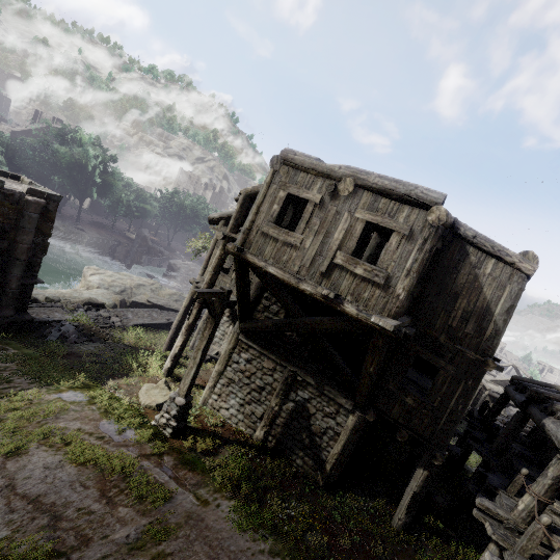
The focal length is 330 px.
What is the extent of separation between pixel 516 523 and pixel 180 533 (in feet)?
24.2

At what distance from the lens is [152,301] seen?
84.6 feet

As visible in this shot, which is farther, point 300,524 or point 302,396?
point 302,396

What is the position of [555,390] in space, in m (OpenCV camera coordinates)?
(11.39, 4.56, 13.39)

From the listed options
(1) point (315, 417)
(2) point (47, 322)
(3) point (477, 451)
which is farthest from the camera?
(2) point (47, 322)

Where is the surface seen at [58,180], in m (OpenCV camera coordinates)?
(-30.51, -13.67, 47.11)

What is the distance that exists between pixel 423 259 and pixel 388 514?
7.77 m

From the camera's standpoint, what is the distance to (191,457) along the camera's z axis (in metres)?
8.93

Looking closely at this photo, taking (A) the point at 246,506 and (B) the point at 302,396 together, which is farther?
(B) the point at 302,396

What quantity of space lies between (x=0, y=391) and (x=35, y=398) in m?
0.91

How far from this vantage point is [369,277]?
7.74 meters

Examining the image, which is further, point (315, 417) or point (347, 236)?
point (315, 417)

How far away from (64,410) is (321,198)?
8966 mm

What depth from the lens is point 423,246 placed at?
7.39 meters

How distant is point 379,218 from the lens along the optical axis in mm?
7834

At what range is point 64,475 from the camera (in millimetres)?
6913

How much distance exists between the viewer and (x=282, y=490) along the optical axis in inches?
354

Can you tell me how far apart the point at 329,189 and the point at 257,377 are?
6597mm

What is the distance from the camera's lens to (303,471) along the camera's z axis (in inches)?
399

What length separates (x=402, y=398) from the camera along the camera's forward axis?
9.22m

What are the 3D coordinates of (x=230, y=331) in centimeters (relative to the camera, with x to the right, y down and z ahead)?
(-267, 281, 1774)

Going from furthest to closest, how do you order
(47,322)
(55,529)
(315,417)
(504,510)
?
(47,322)
(315,417)
(504,510)
(55,529)

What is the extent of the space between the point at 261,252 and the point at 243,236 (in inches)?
29.7
